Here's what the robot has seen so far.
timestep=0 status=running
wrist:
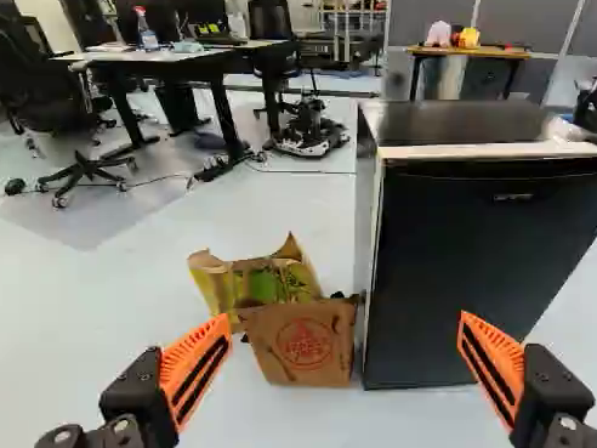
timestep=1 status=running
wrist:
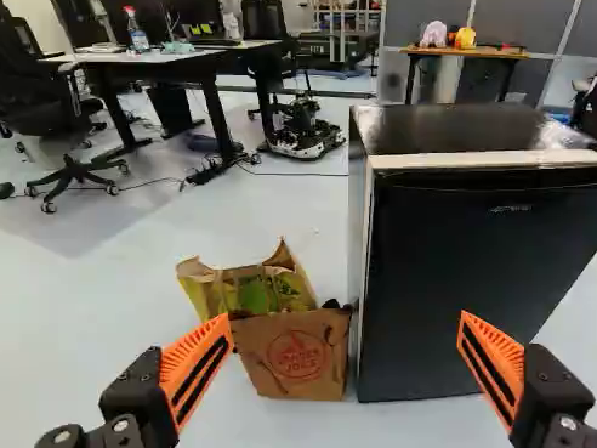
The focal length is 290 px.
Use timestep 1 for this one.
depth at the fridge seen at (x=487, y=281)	59.5 cm.
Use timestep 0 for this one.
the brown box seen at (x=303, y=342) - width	32.5 cm.
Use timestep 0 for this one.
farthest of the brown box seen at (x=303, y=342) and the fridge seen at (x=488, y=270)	The brown box.
